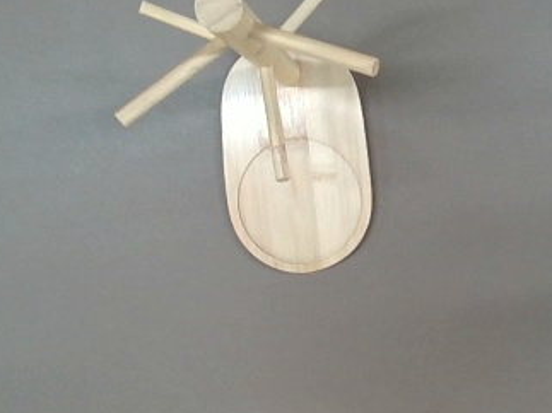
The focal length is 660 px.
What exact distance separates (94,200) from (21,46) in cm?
15.8

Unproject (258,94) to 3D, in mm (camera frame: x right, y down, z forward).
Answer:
(-14, -103, 632)

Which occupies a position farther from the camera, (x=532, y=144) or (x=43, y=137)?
(x=43, y=137)

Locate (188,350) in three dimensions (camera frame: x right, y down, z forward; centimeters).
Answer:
(-8.7, 14.7, 67.3)

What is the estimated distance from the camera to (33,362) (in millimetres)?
696

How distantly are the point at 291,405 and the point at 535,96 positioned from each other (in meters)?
0.385

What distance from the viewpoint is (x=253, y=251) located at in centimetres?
64.4

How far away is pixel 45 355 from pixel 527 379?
48.9 centimetres

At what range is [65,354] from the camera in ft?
2.265

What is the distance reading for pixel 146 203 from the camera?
0.666m

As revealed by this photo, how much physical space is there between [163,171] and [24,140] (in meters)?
0.138

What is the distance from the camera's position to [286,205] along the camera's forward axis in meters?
0.638

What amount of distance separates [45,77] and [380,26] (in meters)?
0.321

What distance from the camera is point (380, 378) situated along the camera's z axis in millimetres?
647

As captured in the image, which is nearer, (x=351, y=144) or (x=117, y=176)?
(x=351, y=144)

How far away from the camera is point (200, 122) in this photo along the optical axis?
2.140 ft

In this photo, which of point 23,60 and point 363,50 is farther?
point 23,60

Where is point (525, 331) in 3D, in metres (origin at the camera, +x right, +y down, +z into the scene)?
(0.246, 0.123, 0.623)

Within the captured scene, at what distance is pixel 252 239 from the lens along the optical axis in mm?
645

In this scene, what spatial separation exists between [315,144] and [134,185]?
18.2cm

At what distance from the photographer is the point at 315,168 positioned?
631mm
